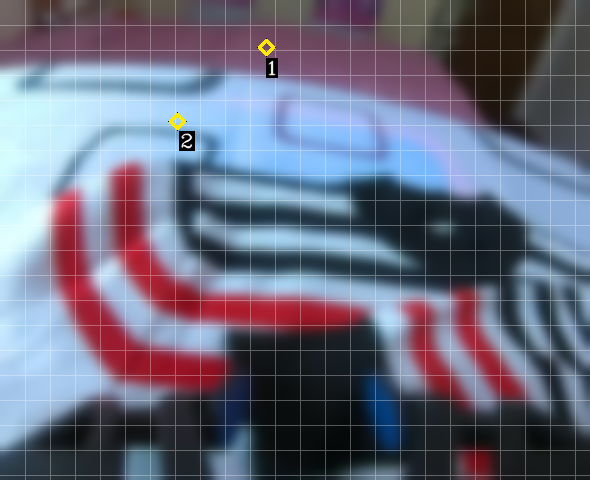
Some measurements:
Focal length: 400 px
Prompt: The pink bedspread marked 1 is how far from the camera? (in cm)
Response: It's roughly 131.4 centimeters from the lens.

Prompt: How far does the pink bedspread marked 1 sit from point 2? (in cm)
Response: Roughly 115.3 centimeters.

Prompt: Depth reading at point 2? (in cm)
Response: About 32.3 centimeters.

